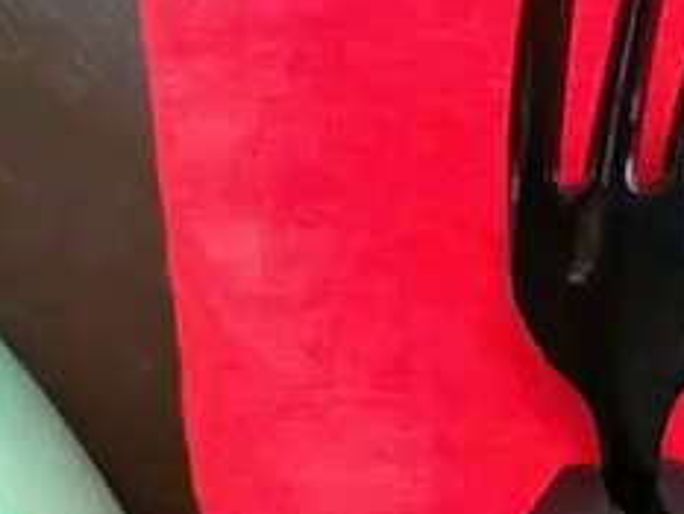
### depth from camera for the spot at column 306, row 4
(in millimetres)
97 mm.

### How far does the spot at column 60, row 447 lie from the point of view of this shot, in millimetres?
123 mm.

### When you look at this picture and think about how far things are from the camera, which would you say is nearer, the spot at column 101, row 118 or the spot at column 570, row 274?
The spot at column 570, row 274.

### The spot at column 321, row 480 — depth, in millimetres?
120 mm.

### What's the camera depth reading for the spot at column 121, row 77, in millimetres?
123 mm.

### In the actual world, the spot at column 101, row 118 is how far from the spot at column 488, row 377, in millimetres?
58 mm.

### How far is the spot at column 488, row 377 from where the picture was taken, in millimetres?
108 mm.

### Checking: how far is the spot at column 121, row 77 from the spot at column 321, row 480, in millimetres?
54 mm.

